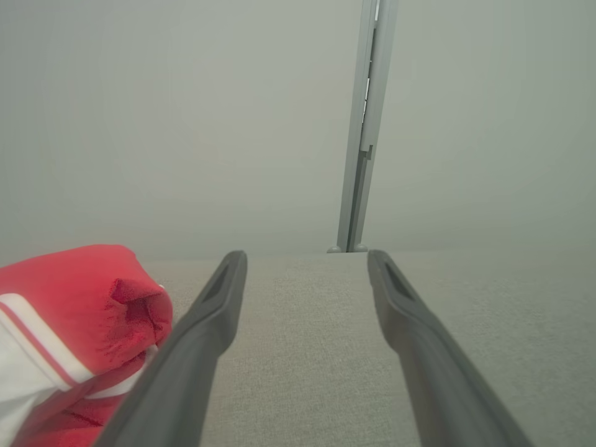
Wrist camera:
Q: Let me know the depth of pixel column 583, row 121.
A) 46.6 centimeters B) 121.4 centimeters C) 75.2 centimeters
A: C) 75.2 centimeters
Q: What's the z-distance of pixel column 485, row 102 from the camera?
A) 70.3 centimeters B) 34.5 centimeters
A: A) 70.3 centimeters
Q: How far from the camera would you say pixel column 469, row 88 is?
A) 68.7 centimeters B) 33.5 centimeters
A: A) 68.7 centimeters
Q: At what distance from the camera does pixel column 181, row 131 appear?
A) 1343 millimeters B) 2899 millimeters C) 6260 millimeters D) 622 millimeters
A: D) 622 millimeters
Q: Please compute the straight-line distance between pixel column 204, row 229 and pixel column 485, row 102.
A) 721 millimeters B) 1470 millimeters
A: A) 721 millimeters
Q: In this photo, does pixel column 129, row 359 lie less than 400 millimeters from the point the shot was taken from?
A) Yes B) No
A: A) Yes
